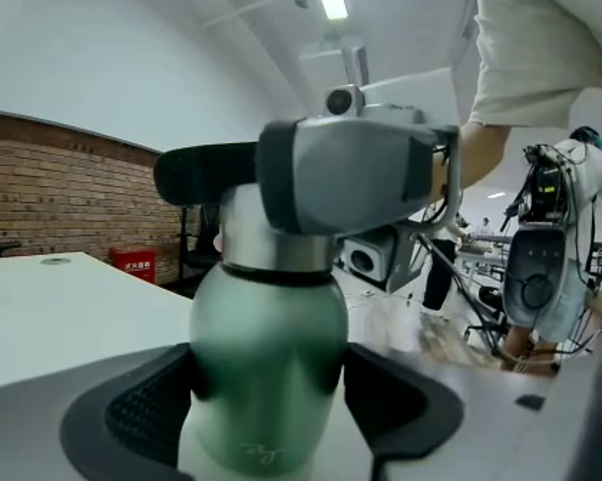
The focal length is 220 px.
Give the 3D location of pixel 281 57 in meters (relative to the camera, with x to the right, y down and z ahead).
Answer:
(-0.209, -2.677, 2.610)

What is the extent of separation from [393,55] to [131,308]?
364.0cm

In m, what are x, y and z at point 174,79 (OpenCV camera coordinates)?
(-1.205, -1.613, 1.619)

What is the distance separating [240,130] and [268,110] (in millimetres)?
1076

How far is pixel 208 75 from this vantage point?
2.026 meters

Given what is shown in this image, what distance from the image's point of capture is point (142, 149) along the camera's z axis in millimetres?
1608

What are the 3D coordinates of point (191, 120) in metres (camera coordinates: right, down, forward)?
(-1.148, -1.302, 1.968)

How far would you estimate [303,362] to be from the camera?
0.207 feet

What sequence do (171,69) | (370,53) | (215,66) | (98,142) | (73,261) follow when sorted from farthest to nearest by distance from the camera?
(370,53) → (215,66) → (171,69) → (98,142) → (73,261)

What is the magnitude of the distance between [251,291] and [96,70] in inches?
83.25

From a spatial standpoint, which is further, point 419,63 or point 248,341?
point 419,63

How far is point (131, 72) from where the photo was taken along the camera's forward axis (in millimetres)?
1187

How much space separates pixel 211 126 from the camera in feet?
7.476

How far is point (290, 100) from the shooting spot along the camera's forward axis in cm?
377.1

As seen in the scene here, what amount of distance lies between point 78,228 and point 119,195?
46.2 cm

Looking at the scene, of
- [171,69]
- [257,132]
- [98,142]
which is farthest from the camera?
[257,132]

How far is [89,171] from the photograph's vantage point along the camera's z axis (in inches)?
46.32

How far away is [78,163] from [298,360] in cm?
202.9

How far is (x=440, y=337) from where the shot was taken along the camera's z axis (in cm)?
178.0

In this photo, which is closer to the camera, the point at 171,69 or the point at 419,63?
the point at 171,69

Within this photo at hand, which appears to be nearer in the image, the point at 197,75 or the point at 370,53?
the point at 197,75

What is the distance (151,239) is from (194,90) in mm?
1685

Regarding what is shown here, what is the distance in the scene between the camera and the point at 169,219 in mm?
2065
